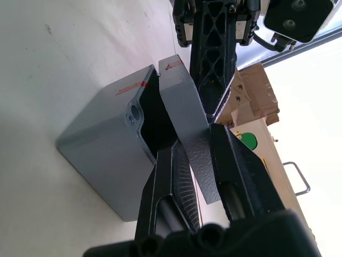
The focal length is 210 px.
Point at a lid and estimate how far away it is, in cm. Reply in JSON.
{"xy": [185, 115], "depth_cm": 9.0}
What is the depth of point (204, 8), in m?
0.130
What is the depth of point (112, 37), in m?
0.175
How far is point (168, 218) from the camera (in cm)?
6.6
